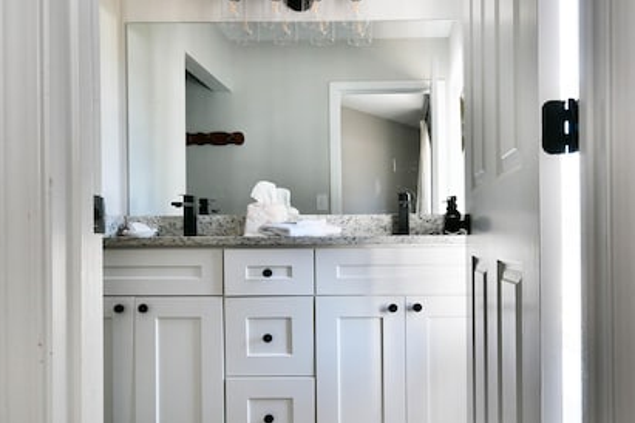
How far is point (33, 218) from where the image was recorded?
88cm

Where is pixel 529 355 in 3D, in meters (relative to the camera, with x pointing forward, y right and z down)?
(0.92, 0.36, 0.24)

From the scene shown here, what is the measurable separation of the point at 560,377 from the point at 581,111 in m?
0.41

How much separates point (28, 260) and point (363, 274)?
134 centimetres

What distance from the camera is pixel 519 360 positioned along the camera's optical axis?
38.4 inches

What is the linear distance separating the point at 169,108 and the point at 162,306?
3.32 feet

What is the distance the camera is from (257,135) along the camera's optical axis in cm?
267

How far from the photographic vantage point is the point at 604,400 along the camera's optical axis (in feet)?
2.39

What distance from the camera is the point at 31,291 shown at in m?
0.87

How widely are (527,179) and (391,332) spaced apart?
121 cm

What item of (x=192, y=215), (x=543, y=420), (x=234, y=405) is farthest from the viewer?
(x=192, y=215)

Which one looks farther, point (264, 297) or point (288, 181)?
point (288, 181)

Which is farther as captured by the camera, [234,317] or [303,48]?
[303,48]

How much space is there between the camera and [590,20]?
77 centimetres

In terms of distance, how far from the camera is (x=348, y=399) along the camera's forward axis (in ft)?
6.63

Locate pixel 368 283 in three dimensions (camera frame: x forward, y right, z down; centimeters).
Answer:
(206, 19, 26)

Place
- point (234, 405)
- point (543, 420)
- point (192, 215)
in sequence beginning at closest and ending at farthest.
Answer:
point (543, 420), point (234, 405), point (192, 215)

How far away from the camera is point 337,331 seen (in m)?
2.05

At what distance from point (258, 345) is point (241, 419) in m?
0.27

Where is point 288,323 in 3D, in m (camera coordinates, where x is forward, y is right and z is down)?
(2.08, -0.10, 0.41)

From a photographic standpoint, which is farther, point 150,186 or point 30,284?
point 150,186

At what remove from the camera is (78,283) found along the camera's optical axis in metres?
0.91

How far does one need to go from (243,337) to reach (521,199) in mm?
1356
